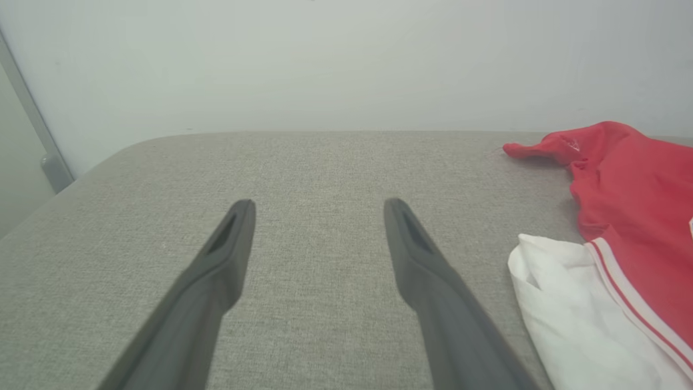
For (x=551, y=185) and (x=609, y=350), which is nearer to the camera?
(x=609, y=350)

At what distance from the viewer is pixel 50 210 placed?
13.36 inches

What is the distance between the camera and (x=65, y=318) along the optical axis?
0.707 feet

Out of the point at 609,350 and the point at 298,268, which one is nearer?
the point at 609,350

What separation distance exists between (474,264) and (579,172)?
0.523 feet

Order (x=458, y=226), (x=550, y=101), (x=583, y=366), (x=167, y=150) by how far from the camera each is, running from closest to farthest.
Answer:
(x=583, y=366) → (x=458, y=226) → (x=167, y=150) → (x=550, y=101)

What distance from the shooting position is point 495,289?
0.23 m

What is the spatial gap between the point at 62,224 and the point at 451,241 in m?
0.37

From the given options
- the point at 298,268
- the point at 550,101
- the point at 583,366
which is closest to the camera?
the point at 583,366

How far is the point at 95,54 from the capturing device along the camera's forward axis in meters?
0.59

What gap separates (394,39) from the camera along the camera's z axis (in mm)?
552

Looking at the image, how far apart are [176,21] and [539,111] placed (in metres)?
0.68

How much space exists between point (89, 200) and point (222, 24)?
0.38 metres

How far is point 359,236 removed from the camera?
271 millimetres

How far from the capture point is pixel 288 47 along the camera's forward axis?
22.36 inches

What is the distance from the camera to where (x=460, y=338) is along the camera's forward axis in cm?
6.4

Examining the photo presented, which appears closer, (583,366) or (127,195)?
(583,366)

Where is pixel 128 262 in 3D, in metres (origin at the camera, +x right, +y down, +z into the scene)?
(-0.177, 0.055, 0.256)

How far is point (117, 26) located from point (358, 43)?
445mm

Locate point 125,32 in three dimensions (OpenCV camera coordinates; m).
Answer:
(-0.410, -0.302, 0.566)

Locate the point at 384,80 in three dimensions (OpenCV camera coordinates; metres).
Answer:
(0.068, -0.209, 0.592)

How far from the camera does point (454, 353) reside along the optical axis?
0.205 ft
